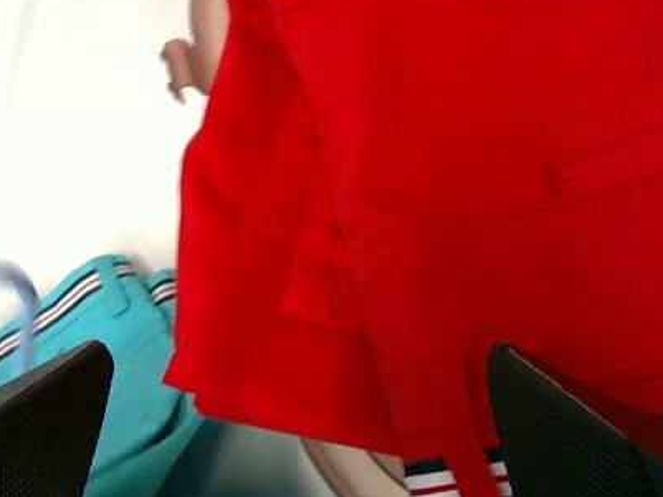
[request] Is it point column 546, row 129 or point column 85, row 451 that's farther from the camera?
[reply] point column 546, row 129
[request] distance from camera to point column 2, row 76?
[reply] 63.2 cm
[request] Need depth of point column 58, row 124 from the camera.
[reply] 57.4 cm
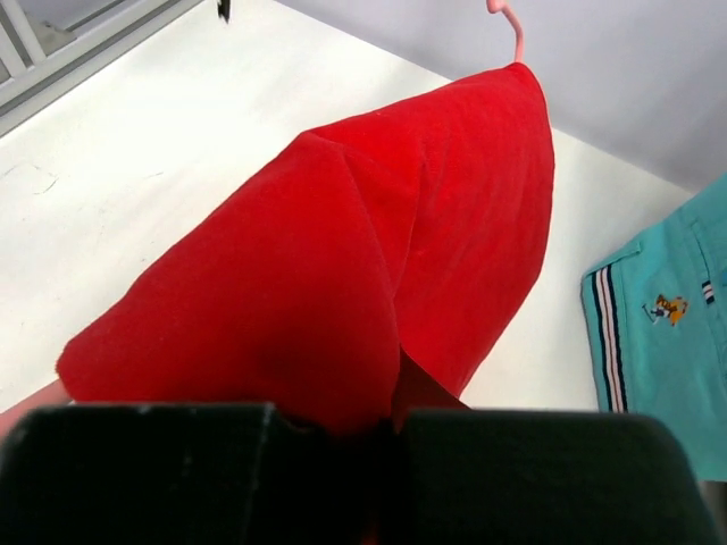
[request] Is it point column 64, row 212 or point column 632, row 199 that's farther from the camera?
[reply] point column 632, row 199
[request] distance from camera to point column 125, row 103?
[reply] 45.4 cm
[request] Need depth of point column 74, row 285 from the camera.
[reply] 33.8 cm
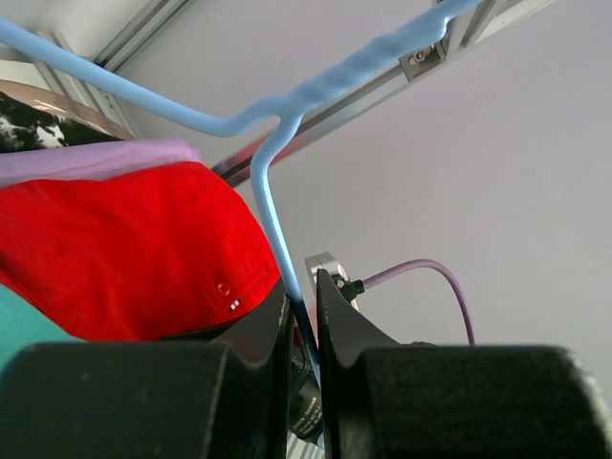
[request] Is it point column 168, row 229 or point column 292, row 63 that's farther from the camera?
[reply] point column 292, row 63
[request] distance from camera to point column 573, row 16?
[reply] 42.3 cm
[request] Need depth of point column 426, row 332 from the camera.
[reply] 61.9 cm
